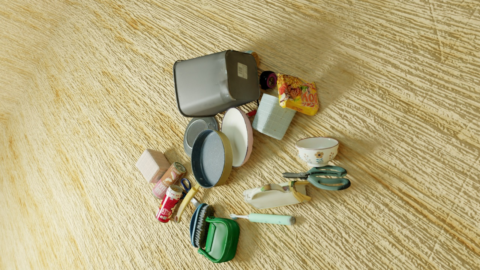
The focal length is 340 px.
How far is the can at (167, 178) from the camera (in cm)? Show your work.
Edge pixels: (182, 164), (155, 197)
True span ~ 15.7 cm
Apparent span = sqrt((182 - 155)**2 + (197 - 164)**2) = 43 px
Depth = focal length * true span / apparent span = 340 * 15.7 / 43 = 124.1 cm
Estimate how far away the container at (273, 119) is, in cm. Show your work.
Edge pixels: (277, 97), (262, 133)
True span ~ 11.7 cm
Apparent span = sqrt((277 - 262)**2 + (133 - 97)**2) = 39 px
Depth = focal length * true span / apparent span = 340 * 11.7 / 39 = 102.0 cm
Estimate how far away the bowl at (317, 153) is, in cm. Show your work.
Edge pixels: (295, 146), (338, 146)
True span ~ 11.5 cm
Apparent span = 338 - 295 = 43 px
Depth = focal length * true span / apparent span = 340 * 11.5 / 43 = 90.9 cm
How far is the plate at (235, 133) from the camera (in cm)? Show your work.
Edge pixels: (229, 108), (246, 161)
True span ~ 17.9 cm
Apparent span = sqrt((246 - 229)**2 + (161 - 108)**2) = 56 px
Depth = focal length * true span / apparent span = 340 * 17.9 / 56 = 108.7 cm
